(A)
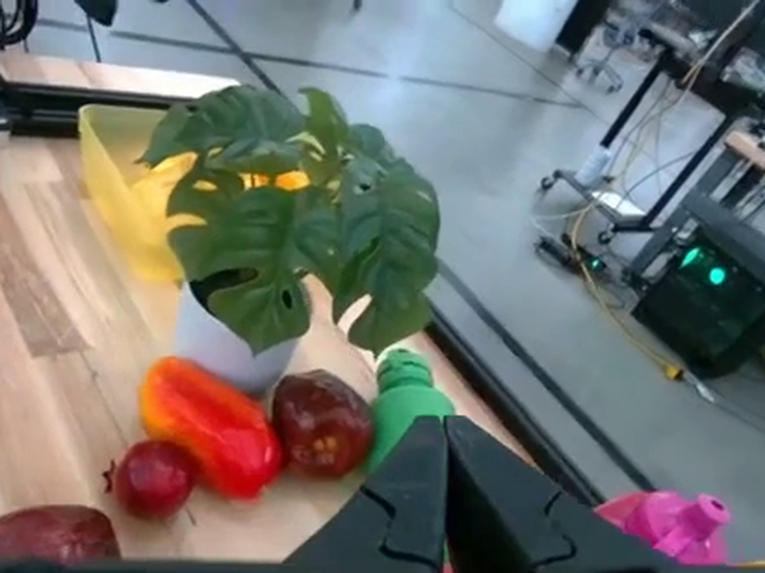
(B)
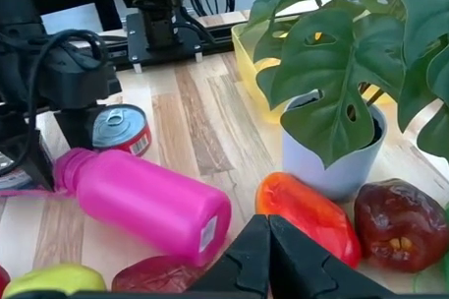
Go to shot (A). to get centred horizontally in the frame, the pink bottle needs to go left.
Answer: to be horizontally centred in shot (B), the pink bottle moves right.
